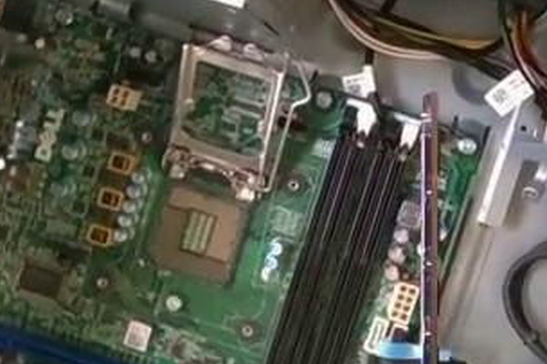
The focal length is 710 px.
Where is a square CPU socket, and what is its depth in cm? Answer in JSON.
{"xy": [197, 236], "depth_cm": 34.5}
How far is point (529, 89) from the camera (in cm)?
31.2
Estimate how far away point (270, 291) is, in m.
0.347
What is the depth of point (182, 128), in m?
0.338
